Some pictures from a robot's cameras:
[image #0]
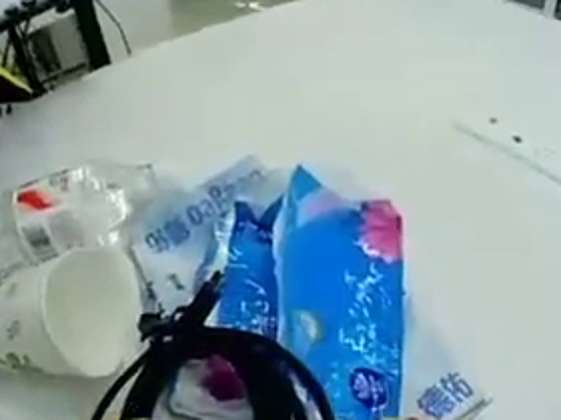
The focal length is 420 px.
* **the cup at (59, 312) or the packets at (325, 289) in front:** the cup
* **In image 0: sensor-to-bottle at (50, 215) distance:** 23.8 centimeters
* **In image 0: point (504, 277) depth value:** 23.5 centimeters
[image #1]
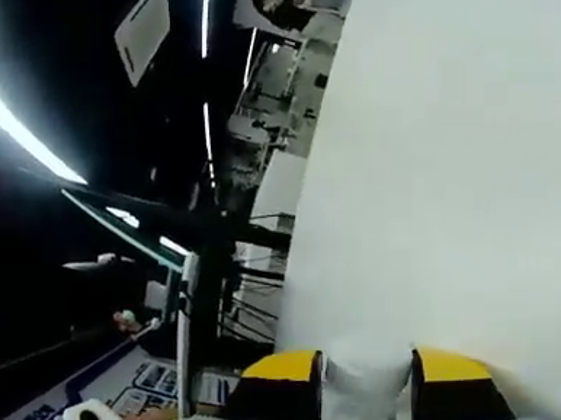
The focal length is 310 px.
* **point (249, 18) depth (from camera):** 483.8 centimeters
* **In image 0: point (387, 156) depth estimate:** 33.5 centimeters
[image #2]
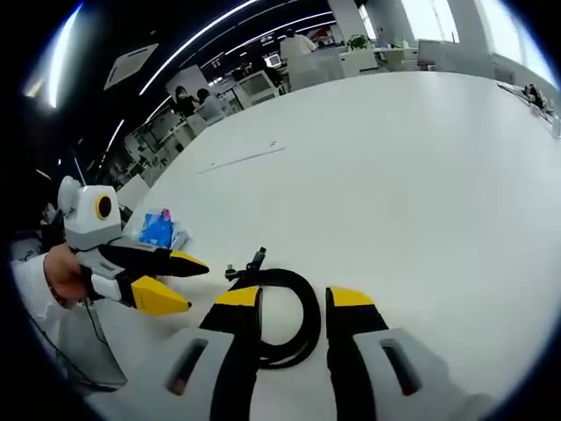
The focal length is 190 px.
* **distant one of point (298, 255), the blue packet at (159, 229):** the blue packet at (159, 229)
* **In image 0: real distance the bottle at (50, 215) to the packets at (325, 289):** 17.3 centimeters
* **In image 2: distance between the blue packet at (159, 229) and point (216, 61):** 360.9 centimeters
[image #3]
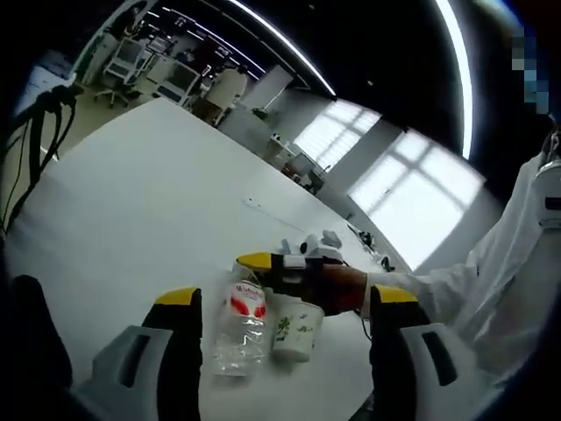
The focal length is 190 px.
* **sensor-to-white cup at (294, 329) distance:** 21.1 centimeters
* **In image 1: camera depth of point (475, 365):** 7.7 centimeters
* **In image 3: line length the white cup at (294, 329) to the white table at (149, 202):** 29.9 centimeters
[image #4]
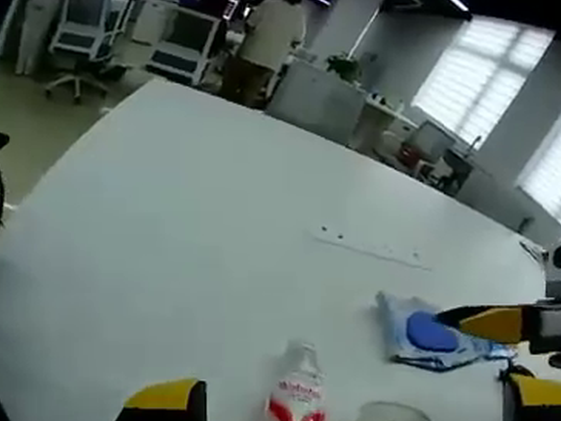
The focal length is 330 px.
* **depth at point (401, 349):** 38.0 centimeters
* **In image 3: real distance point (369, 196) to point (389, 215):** 48.6 centimeters
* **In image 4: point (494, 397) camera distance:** 36.4 centimeters
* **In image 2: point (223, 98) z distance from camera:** 293.4 centimeters
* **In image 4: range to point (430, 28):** 442.5 centimeters
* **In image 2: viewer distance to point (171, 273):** 17.0 centimeters
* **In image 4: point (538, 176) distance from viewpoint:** 222.7 centimeters
